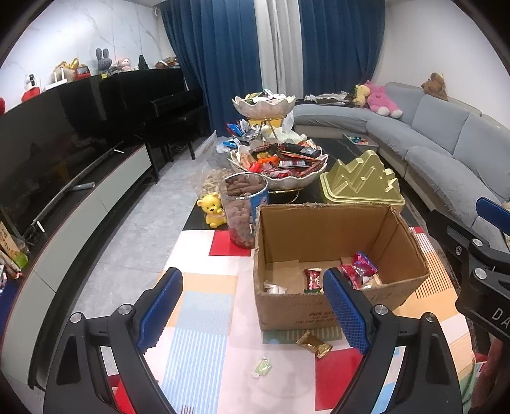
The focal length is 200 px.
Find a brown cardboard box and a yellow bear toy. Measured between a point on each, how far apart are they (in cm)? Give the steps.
Brown cardboard box: pixel (296, 238), depth ≈ 33.5 cm
Yellow bear toy: pixel (211, 203), depth ≈ 46.7 cm
Difference in the image plane ≈ 18.9 cm
Depth difference = 46.7 - 33.5 = 13.2 cm
Total distance = sqrt(difference in the image plane^2 + depth difference^2) = sqrt(18.9^2 + 13.2^2) = 23.1 cm
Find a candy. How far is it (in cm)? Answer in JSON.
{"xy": [307, 341], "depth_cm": 26.0}
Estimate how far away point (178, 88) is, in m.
2.057
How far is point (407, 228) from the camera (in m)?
0.232
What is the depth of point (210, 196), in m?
0.475
